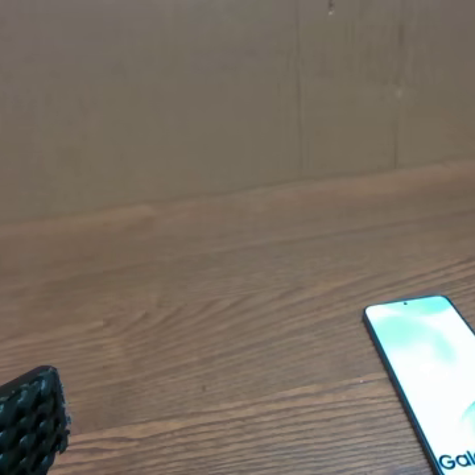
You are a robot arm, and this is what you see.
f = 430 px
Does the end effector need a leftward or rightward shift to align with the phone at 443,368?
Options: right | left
right
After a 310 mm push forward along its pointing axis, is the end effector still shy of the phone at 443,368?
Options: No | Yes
No
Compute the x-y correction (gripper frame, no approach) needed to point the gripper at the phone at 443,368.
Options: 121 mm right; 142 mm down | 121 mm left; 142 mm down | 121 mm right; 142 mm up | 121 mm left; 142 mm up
121 mm right; 142 mm down
